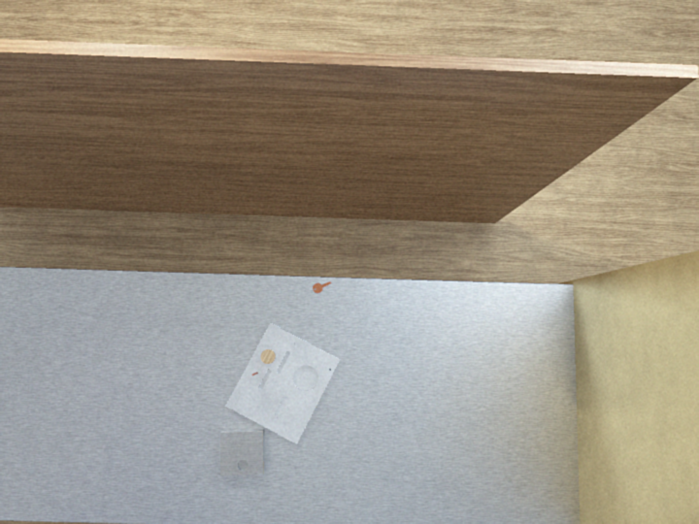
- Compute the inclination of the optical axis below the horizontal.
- 82 deg.
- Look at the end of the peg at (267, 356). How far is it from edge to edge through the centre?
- 3.1 cm.
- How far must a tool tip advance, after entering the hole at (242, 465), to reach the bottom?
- 0.9 cm.
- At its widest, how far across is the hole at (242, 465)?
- 2.2 cm.
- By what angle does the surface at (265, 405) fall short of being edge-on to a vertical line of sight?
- 90 deg.
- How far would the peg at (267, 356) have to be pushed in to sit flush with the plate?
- 0.8 cm.
